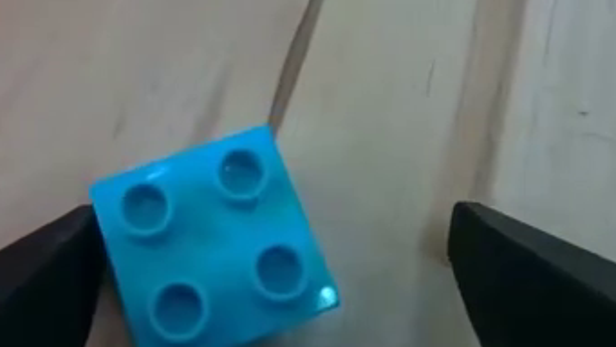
Can you tell me which is farther away, the small blue block @ (214,252) or the spot at pixel (409,172)?
Answer: The spot at pixel (409,172) is further away.
ok so the spot at pixel (206,62) and the spot at pixel (206,152), which one is further away from the camera in this shot
Answer: The spot at pixel (206,62), I'd say.
Please tell me the depth of the spot at pixel (40,235) as seen from the camera. I need it in cm. A rough figure will do.
Answer: It's roughly 9 centimetres from the lens.
